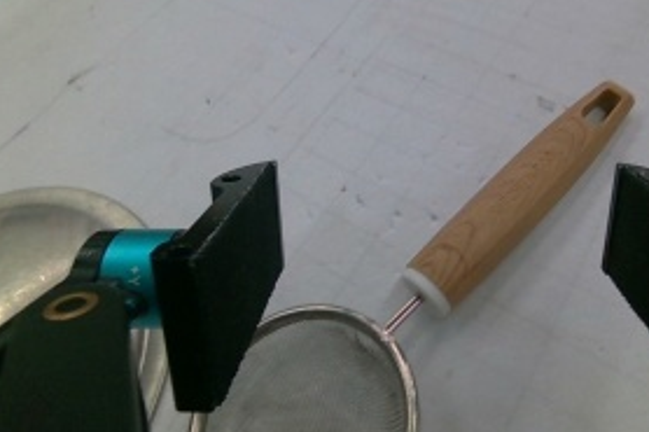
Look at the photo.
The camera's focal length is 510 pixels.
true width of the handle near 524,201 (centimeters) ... 2
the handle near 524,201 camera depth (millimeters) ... 178
